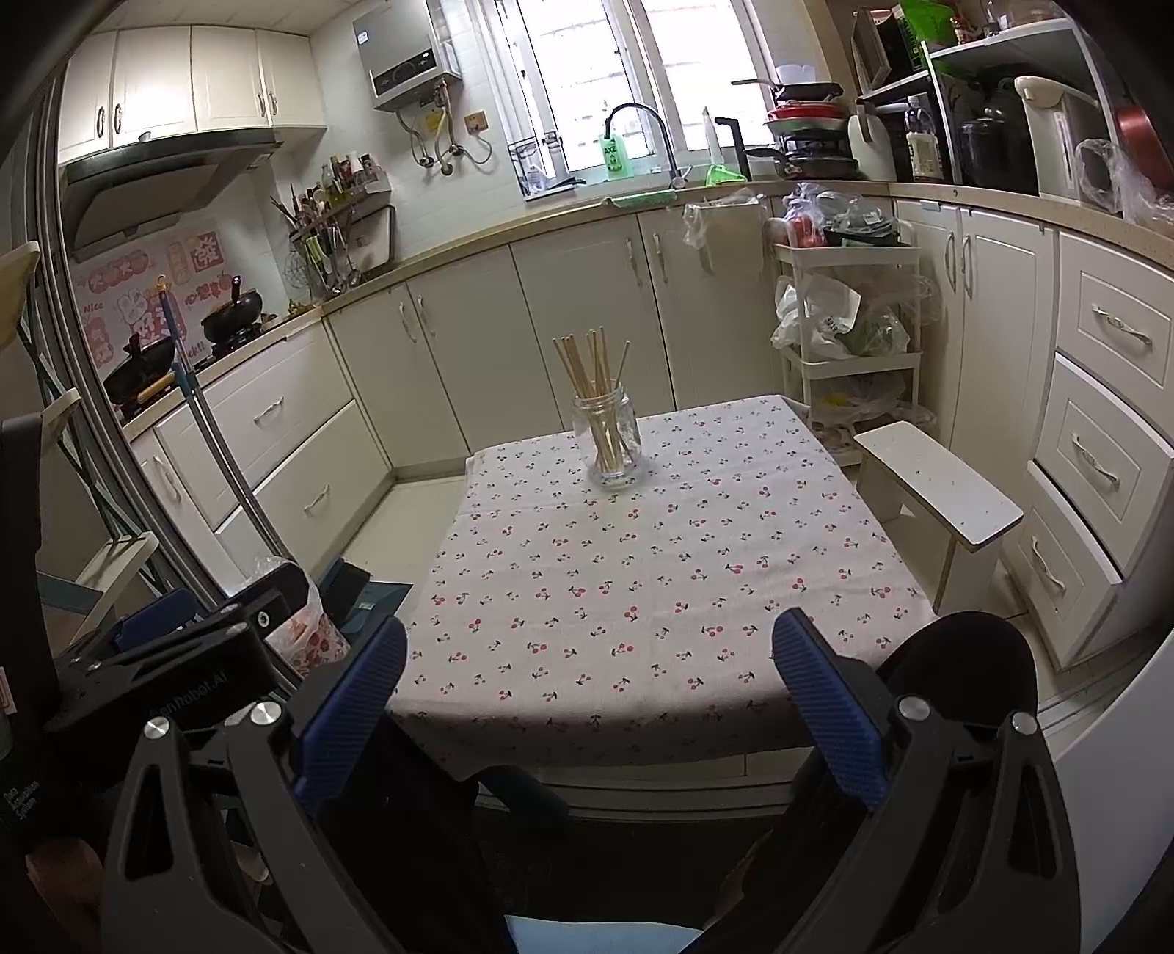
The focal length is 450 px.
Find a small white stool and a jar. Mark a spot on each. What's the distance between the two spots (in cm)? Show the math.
Small white stool: pixel (902, 461), depth ≈ 72.4 cm
Jar: pixel (605, 422), depth ≈ 57.0 cm
Gap in the image plane ≈ 58.8 cm
Depth gap = 72.4 − 57.0 = 15.4 cm
Total distance = √(gap in the image plane² + depth gap²) = √(58.8² + 15.4²) = 60.8 cm
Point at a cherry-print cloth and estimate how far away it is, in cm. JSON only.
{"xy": [580, 624], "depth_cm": 41.4}
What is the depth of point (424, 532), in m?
1.408
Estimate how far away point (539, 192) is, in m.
1.507
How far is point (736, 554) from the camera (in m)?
0.438
